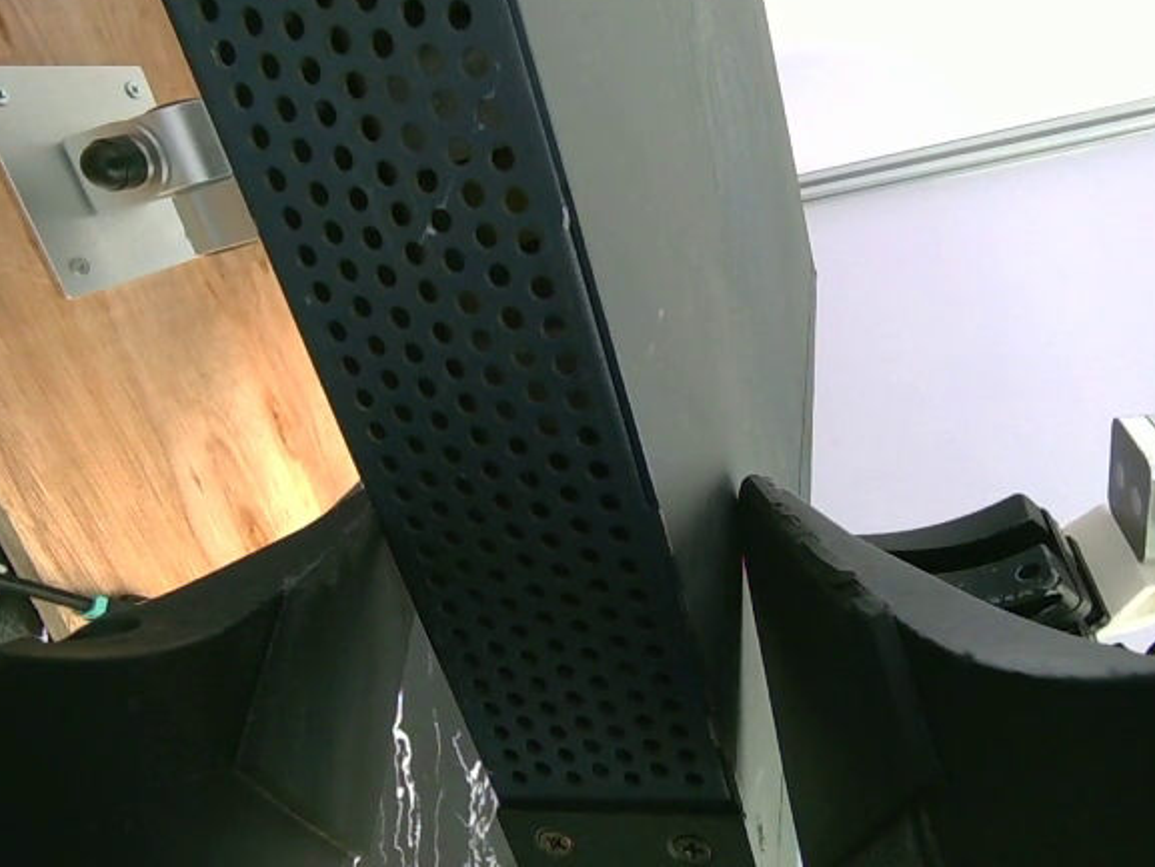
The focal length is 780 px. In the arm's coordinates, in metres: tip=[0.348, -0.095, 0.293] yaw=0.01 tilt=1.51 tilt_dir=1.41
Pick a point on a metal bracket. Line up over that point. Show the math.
Metal bracket: pixel (123, 169)
Spot straight below the gripper: (585, 494)
Gap right in the image ≈ 0.026 m, after correcting for the viewing angle (in raw pixels, the point is left of the landing spot)
Gap up in the image ≈ 0.195 m
Image right, in the arm's axes = (cos(yaw), sin(yaw)) = (cos(0.01), sin(0.01)) = (1.000, 0.010)
Image up, in the arm's axes = (-sin(yaw), cos(yaw)) = (-0.010, 1.000)
Move = gap right × image right + gap up × image up = 0.026 × (1.000, 0.010) + 0.195 × (-0.010, 1.000) = (0.024, 0.195) m
Target = tip + move = (0.348, -0.095) + (0.024, 0.195) = (0.372, 0.100) m
Length of the move = √(0.024² + 0.195²) = 0.196 m
Already lined up (within 0.02 m)? 0.196 ≥ 0.02, so no
